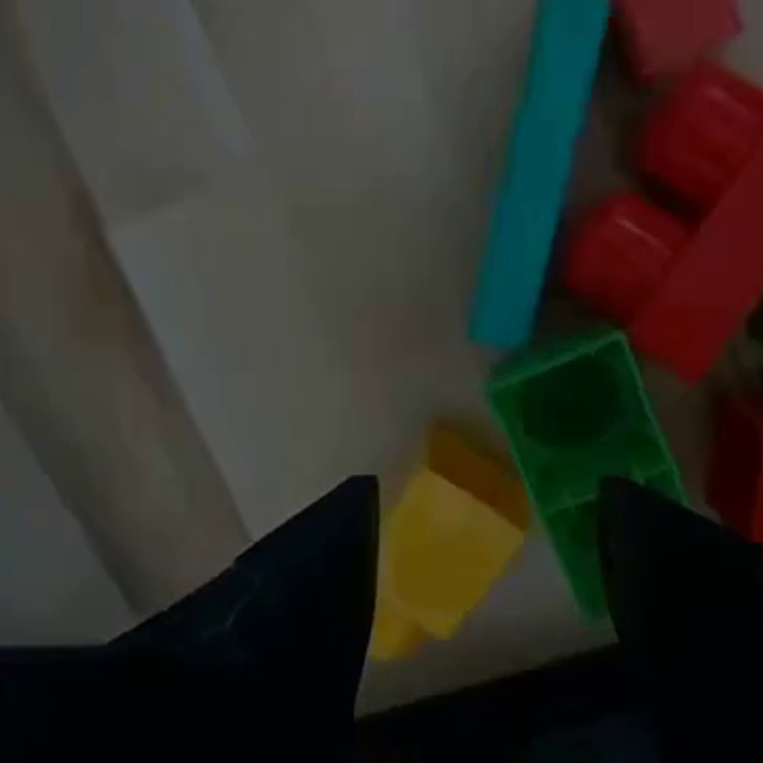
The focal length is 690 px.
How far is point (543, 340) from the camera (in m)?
0.18
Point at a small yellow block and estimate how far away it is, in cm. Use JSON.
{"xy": [439, 541], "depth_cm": 16.7}
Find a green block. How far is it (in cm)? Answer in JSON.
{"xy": [577, 431], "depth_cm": 17.3}
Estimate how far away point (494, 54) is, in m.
0.16
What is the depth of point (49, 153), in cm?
17.7
